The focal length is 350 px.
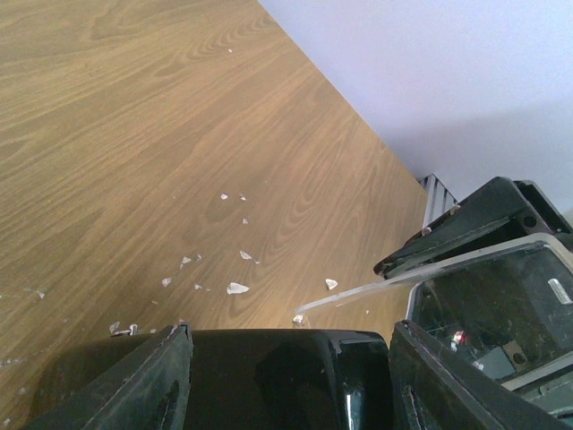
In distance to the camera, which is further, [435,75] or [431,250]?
[435,75]

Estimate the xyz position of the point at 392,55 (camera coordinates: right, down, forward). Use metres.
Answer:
(0.173, -0.263, 0.561)

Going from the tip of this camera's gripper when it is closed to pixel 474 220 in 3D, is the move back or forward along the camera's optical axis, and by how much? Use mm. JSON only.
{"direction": "forward", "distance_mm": 57}

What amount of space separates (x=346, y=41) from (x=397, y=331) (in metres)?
0.59

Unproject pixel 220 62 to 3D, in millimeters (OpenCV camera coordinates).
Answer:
(-79, -192, 429)

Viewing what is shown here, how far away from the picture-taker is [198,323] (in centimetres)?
27.4

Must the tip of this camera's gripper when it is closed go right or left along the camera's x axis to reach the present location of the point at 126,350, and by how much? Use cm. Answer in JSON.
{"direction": "left", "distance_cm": 6.5}

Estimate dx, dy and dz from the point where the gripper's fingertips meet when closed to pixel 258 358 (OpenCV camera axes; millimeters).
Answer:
(-8, 4, 0)

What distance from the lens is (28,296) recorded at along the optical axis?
0.21m

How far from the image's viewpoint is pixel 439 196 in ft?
2.19

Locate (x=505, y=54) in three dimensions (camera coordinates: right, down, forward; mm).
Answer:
(320, -239, 505)

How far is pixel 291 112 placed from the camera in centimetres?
47.9

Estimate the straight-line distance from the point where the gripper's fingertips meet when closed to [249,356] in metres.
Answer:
0.01

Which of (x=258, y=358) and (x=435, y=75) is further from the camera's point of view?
(x=435, y=75)

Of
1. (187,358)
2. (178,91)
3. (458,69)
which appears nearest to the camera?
(187,358)

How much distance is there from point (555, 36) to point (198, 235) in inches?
21.35

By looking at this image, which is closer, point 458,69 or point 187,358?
point 187,358

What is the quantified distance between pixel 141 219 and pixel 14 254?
0.280 ft

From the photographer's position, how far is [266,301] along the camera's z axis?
0.32 m

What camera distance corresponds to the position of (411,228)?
550mm

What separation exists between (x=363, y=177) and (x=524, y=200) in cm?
37.0

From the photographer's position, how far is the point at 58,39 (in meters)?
0.30

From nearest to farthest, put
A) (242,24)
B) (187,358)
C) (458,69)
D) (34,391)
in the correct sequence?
(187,358)
(34,391)
(242,24)
(458,69)

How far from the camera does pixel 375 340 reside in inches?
3.85

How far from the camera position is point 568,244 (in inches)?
6.10

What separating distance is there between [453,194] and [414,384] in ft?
2.32

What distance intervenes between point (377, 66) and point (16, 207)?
541 mm
